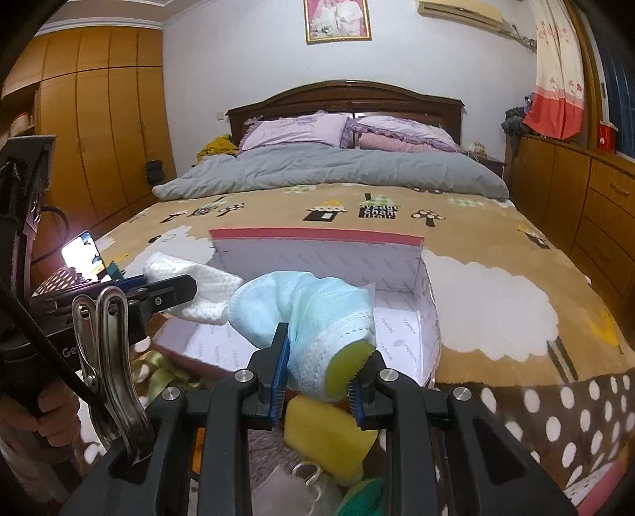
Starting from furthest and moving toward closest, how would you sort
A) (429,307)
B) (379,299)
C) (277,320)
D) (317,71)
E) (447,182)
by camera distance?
(317,71) → (447,182) → (379,299) → (429,307) → (277,320)

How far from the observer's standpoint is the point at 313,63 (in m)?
1.552

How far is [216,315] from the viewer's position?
0.157 m

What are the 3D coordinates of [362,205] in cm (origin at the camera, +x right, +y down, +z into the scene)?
(12.3, -16.9, 65.5)

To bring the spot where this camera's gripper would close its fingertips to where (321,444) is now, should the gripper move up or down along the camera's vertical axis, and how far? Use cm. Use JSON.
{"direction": "down", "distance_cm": 9.0}

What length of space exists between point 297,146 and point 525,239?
1212 mm

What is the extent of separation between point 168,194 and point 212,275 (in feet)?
3.887

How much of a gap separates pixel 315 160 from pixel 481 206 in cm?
66.9

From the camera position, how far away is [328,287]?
0.387ft

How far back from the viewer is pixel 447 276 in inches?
13.70

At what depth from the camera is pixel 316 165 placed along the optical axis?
0.921 meters

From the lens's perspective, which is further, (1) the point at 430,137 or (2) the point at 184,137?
(2) the point at 184,137

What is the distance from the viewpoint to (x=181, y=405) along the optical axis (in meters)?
0.060

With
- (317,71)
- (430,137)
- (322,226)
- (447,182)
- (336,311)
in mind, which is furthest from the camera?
(317,71)

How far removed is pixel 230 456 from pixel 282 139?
157.8 centimetres

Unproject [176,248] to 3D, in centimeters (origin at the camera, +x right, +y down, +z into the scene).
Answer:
(-34.2, -4.4, 51.7)

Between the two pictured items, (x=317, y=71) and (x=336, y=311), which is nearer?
(x=336, y=311)

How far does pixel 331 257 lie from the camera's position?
292 millimetres

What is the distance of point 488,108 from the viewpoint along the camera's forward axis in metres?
1.363

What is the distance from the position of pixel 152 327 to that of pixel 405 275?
35.4 centimetres

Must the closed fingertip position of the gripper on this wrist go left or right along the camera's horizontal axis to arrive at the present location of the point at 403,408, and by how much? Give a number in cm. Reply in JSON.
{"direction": "right", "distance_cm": 2.4}

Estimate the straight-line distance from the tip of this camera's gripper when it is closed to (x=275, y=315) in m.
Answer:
0.027

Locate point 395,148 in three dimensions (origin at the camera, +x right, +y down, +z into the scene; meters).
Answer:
(0.445, -0.682, 1.241)

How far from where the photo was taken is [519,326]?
0.239m

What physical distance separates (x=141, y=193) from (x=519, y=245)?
2.822 metres

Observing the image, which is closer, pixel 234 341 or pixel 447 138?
pixel 234 341

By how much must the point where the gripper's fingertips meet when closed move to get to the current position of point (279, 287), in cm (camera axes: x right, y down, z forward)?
(-2.3, -2.4, 1.1)
